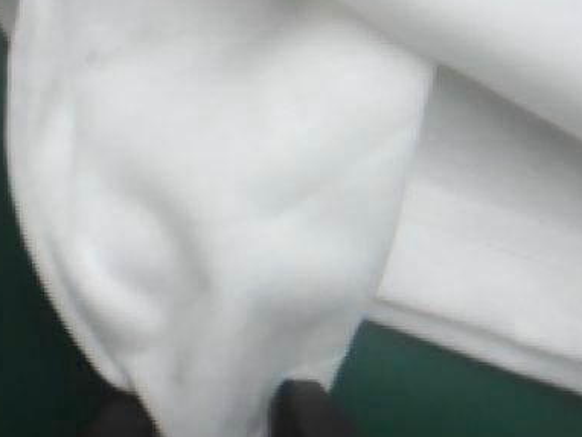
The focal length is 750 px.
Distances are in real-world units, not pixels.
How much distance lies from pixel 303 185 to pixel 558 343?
4.9 centimetres

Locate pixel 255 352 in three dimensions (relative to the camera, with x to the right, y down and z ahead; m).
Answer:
(-0.005, 0.019, 0.104)

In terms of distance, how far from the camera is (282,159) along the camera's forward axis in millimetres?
104

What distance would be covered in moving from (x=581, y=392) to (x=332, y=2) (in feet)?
0.247

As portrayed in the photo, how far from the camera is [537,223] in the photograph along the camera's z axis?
0.124 metres

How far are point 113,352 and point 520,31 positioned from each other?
7.1cm

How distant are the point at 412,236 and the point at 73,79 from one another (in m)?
0.056

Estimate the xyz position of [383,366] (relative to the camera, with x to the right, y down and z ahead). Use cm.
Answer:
(1.5, 2.4, 12.4)

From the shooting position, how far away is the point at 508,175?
0.122 m

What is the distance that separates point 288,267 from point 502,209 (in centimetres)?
3.9

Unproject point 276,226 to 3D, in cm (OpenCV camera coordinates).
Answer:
(-0.2, 0.1, 10.4)

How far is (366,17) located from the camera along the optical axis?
0.105 meters

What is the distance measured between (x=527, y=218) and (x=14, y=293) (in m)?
0.081

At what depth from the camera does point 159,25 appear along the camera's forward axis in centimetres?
10.4

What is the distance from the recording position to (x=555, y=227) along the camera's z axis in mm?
124

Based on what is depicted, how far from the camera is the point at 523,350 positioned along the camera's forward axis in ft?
0.406

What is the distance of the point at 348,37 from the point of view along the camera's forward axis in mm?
106

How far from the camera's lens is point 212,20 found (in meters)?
0.106
